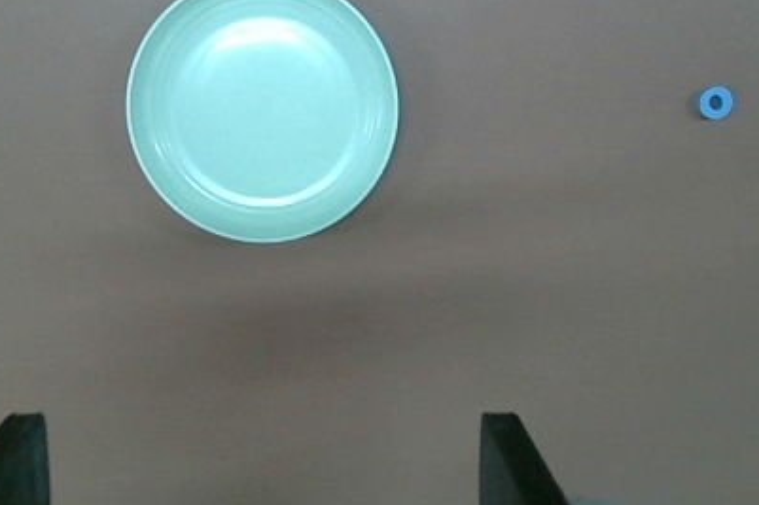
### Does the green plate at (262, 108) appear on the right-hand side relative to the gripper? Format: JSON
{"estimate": false}

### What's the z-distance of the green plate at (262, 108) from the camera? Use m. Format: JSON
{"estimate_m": 0.552}

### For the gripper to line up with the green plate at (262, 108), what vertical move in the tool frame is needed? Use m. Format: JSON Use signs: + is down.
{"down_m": -0.060}

